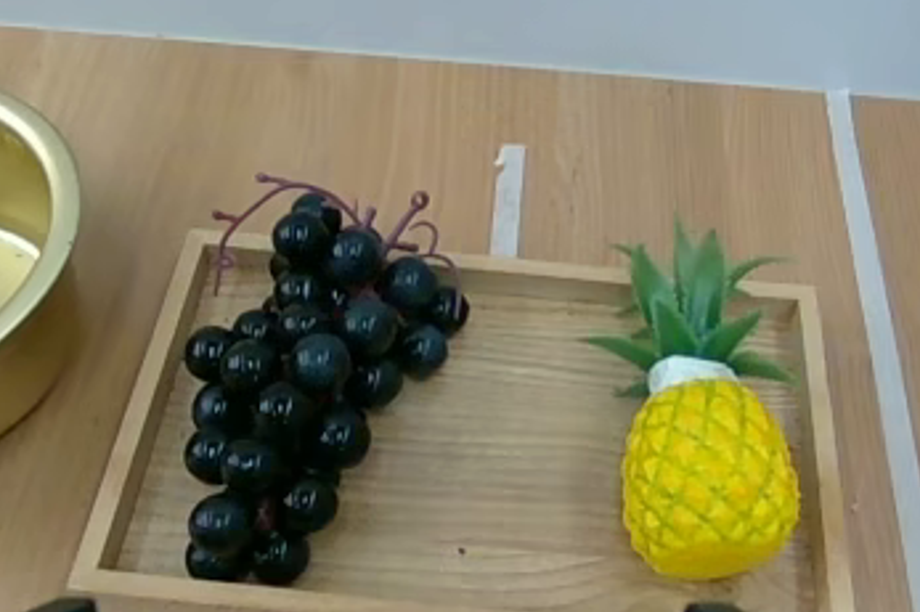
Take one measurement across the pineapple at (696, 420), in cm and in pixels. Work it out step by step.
Actual size ≈ 12.3 cm
Endpoints: (676, 242), (714, 579)
Apparent size = √((714 − 676)² + (579 − 242)²) = 339 px
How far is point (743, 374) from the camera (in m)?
0.382
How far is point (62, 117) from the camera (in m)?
0.496
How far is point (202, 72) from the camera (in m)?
0.519
